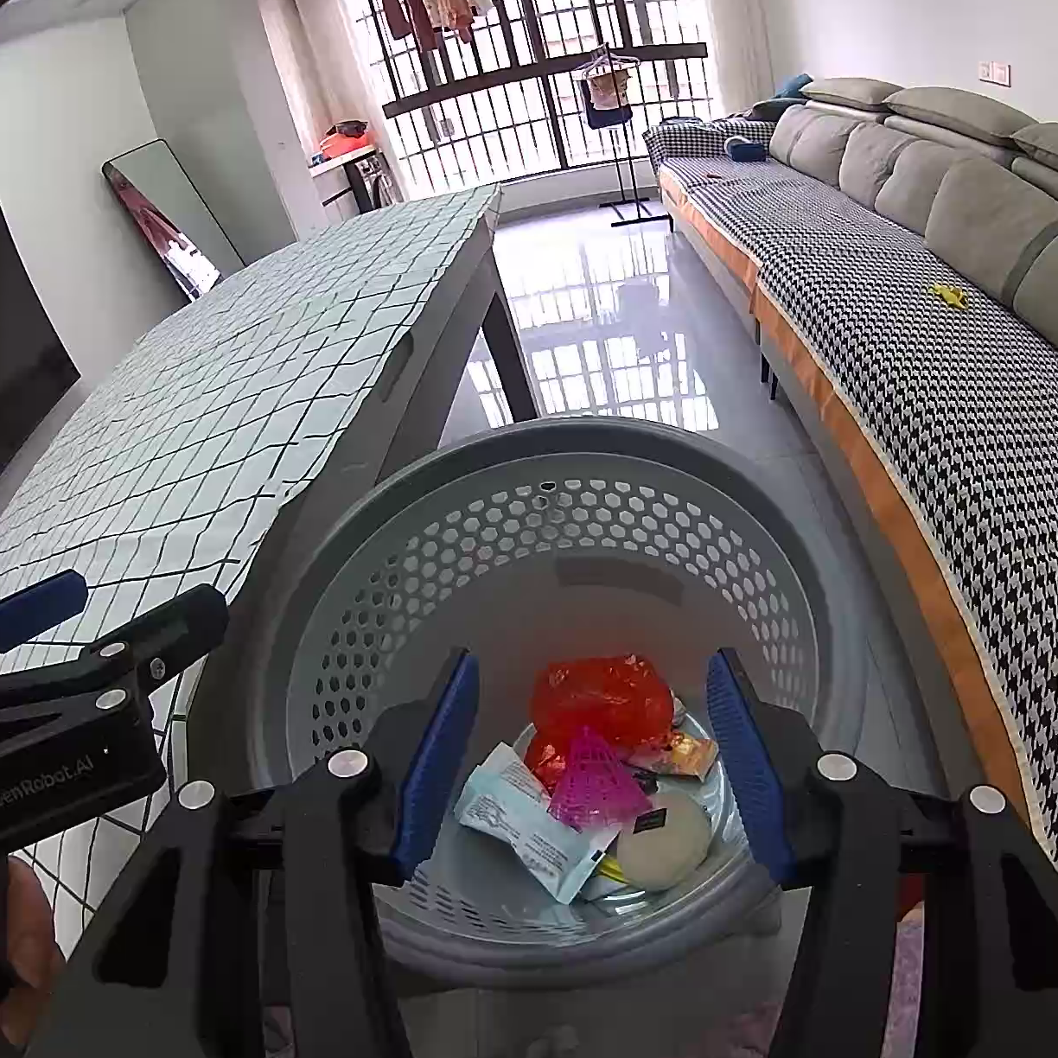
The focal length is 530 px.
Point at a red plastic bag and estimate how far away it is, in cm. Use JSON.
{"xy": [615, 697], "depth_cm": 35.8}
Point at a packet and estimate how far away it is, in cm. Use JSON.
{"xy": [505, 803], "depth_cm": 32.7}
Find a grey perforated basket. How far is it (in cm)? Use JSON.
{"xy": [529, 545], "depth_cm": 33.5}
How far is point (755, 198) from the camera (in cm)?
141.7
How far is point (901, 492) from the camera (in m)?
0.609
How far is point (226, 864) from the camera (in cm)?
5.2
